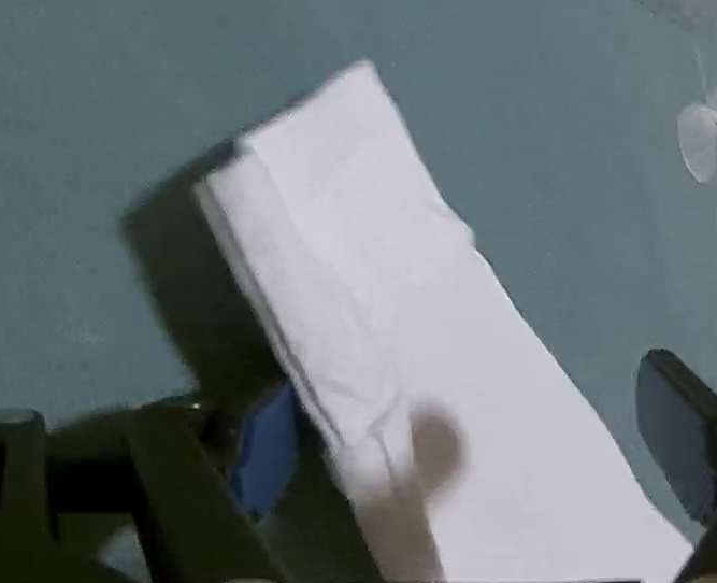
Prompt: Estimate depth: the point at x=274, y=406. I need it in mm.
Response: 116 millimeters

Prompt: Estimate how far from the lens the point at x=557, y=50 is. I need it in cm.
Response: 27.9 centimeters

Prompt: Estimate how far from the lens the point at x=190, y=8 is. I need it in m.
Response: 0.161 meters

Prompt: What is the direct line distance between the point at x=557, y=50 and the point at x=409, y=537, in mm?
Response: 198 millimeters

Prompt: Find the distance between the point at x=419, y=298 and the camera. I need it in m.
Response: 0.181 meters

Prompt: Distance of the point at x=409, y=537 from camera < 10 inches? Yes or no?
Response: yes

